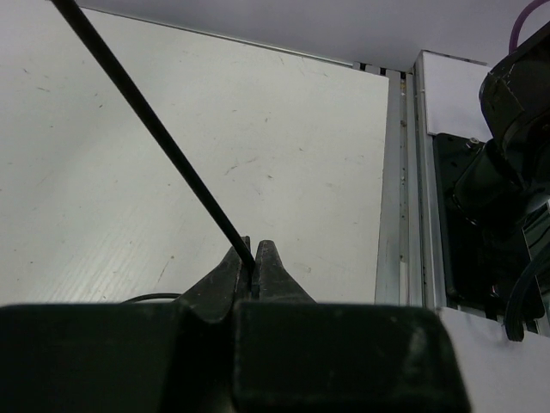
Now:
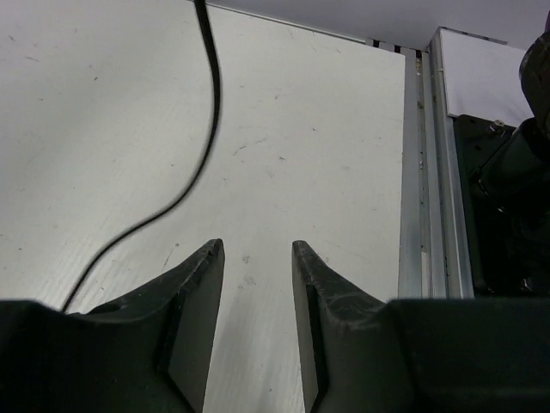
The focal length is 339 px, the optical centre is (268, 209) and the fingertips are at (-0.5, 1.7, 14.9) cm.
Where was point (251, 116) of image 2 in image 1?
[242, 138]
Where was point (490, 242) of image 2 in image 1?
[462, 252]
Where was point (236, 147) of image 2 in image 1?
[228, 167]
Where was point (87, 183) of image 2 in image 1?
[91, 202]
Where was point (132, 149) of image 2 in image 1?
[133, 170]
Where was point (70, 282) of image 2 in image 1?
[76, 291]
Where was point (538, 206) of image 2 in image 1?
[505, 218]
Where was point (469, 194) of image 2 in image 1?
[444, 207]
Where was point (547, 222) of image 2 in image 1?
[517, 232]
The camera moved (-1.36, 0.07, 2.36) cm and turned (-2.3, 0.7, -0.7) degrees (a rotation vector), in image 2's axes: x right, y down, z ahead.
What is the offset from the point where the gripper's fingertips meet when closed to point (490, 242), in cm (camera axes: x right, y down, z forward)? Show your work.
Same point in image 1: (462, 252)
Lens distortion: small
Corrected for the turn = (462, 252) rotated by (2.3, -0.7, 0.7) degrees = (455, 240)
Disparity in x = 455 - 490 = -35 px
Pixels from centre = 455 - 268 = 187 px
Depth = (focal length * move right - pixels from centre * move ahead) / disparity = (339 * (-1.36) - 187 * 2.36) / (-35) = (-461.04 - 441.32) / (-35) = -902.36 / (-35) = 25.8 cm
Right of the camera ≈ 17.1 cm
Down from the camera ≈ 2.5 cm
From the fingertips = (right, down, depth) - fingertips = (17.1, 2.5, 25.8) - (-0.5, 1.7, 14.9) = (17.6, 0.8, 10.9) cm
Between the fingers? no
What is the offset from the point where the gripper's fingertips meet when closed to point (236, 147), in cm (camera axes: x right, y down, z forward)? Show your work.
Same point in image 1: (228, 167)
Lens distortion: small
Corrected for the turn = (228, 167) rotated by (2.3, -0.7, 0.7) degrees = (224, 153)
Disparity in x = 224 - 236 = -12 px
Pixels from centre = 224 - 268 = -44 px
Depth = (focal length * move right - pixels from centre * move ahead) / disparity = (339 * (-1.36) - (-44) * 2.36) / (-12) = (-461.04 - (-103.84)) / (-12) = -357.2 / (-12) = 29.8 cm
Right of the camera = (x - centre x) * depth / focal length = (236 - 268) * 29.8 / 339 = -2.8 cm
Down from the camera = (y - centre y) * depth / focal length = (147 - 209) * 29.8 / 339 = -5.5 cm
From the fingertips = (right, down, depth) - fingertips = (-2.8, -5.5, 29.8) - (-0.5, 1.7, 14.9) = (-2.3, -7.2, 14.9) cm
Between the fingers? no
